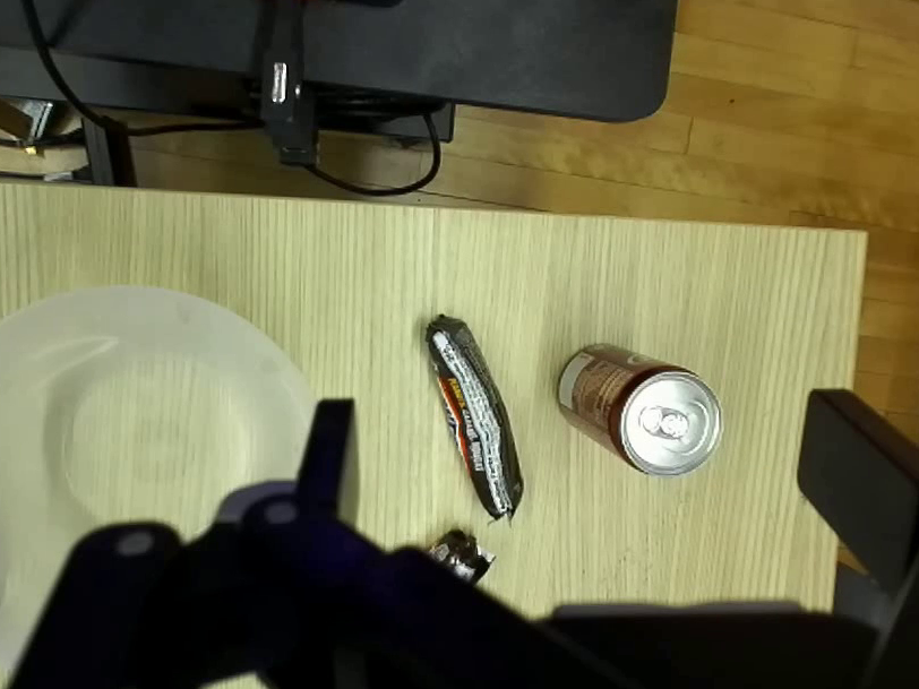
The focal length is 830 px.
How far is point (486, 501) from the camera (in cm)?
48.8
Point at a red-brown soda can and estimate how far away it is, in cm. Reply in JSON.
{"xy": [636, 401], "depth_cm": 40.9}
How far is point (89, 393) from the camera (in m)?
0.467
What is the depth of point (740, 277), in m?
0.518
